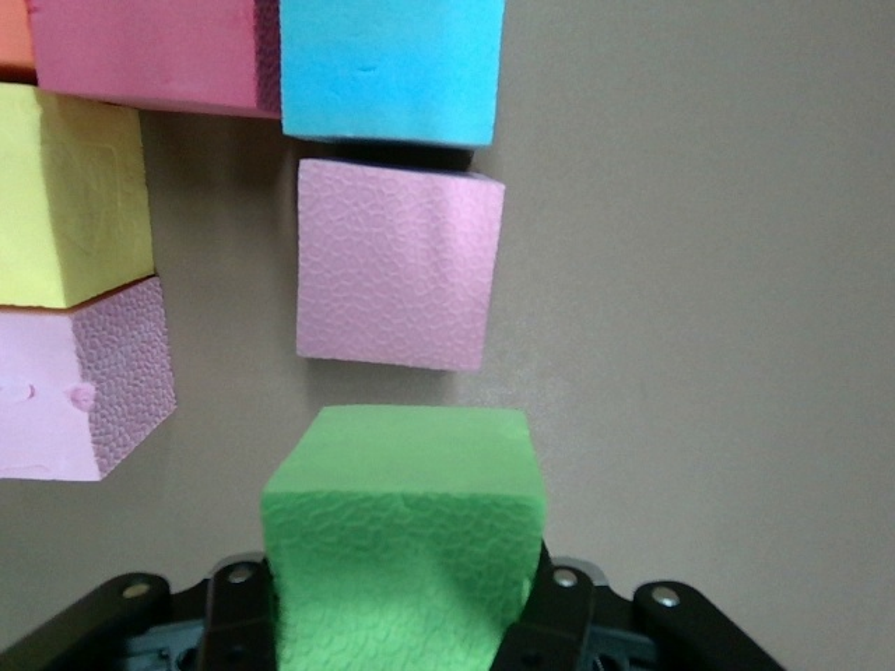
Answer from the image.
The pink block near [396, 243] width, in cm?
about 5.8cm
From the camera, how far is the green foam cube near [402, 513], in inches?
about 4.3in
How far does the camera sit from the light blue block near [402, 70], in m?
about 0.149m
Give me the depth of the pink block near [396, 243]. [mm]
about 161mm
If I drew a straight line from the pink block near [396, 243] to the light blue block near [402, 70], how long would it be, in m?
about 0.048m
